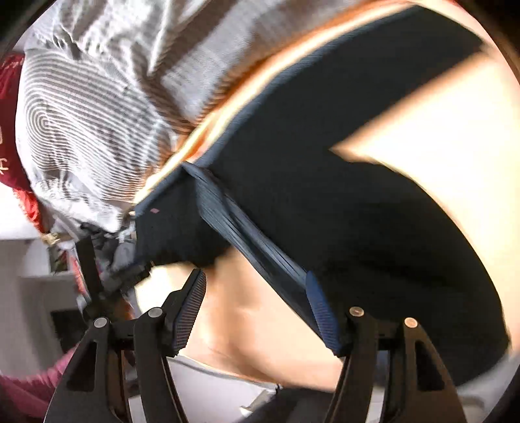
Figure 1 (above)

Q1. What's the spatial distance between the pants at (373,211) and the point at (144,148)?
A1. around 41.7cm

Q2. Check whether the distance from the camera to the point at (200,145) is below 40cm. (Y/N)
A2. Y

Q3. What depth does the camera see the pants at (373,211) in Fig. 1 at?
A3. around 14.6cm

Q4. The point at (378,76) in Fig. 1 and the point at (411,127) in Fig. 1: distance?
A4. around 6.3cm

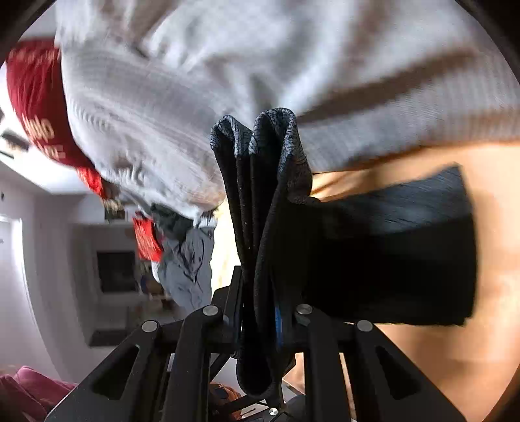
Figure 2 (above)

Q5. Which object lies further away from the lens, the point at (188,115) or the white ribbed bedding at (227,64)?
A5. the point at (188,115)

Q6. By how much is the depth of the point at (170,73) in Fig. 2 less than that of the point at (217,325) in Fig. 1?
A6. 9.2cm

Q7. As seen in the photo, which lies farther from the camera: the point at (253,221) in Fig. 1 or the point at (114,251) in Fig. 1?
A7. the point at (114,251) in Fig. 1

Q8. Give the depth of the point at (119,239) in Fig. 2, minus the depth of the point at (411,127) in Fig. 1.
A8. 324.0cm

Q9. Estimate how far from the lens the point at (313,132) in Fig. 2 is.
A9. around 20.3cm

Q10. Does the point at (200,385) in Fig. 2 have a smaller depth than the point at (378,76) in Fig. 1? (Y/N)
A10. Y

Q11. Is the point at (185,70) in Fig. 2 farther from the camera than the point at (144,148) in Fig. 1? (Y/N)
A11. N

